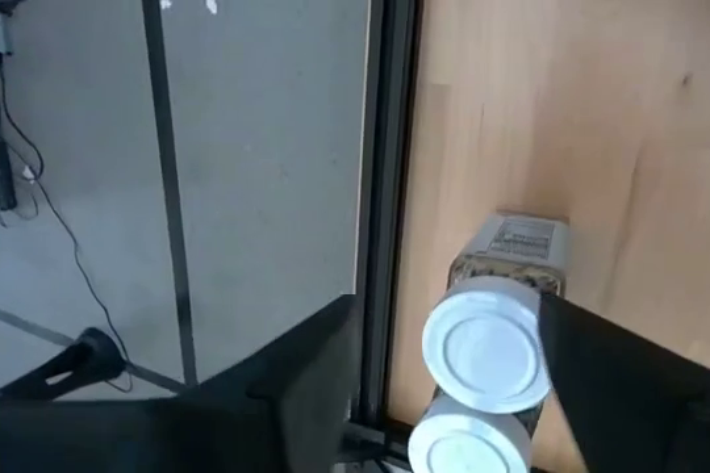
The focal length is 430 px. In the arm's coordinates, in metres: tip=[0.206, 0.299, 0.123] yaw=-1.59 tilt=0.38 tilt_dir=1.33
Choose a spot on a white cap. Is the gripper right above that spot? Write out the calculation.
White cap: pixel (483, 352)
Where the gripper would land: (479, 279)
Offset right in the picture ≈ 0.003 m
Offset up in the picture ≈ -0.021 m
Picture right, in the arm's axes = (cos(yaw), sin(yaw)) = (cos(-1.59), sin(-1.59)) = (-0.019, -1.000)
Picture up, in the arm's axes = (-sin(yaw), cos(yaw)) = (1.000, -0.019)
Move = offset right · picture right + offset up · picture up = 0.003 · (-0.019, -1.000) + (-0.021) · (1.000, -0.019) = (-0.021, -0.003) m
Goal = tip + move = (0.206, 0.299) + (-0.021, -0.003) = (0.185, 0.296) m
Distance to move = √((-0.021)² + (-0.003)²) = 0.021 m
Lined up (within 0.02 m)? 0.021 ≥ 0.02, so no
